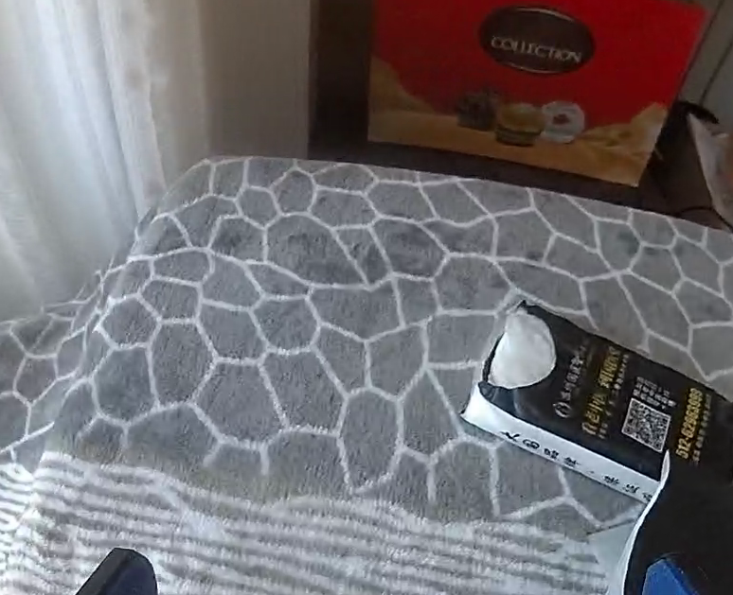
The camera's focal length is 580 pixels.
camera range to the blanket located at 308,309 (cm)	24.6
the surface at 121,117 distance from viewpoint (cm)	29.9
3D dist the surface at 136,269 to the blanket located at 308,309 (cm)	8.7
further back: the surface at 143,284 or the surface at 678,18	surface at 678,18
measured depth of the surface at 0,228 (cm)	32.5
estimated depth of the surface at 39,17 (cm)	25.4
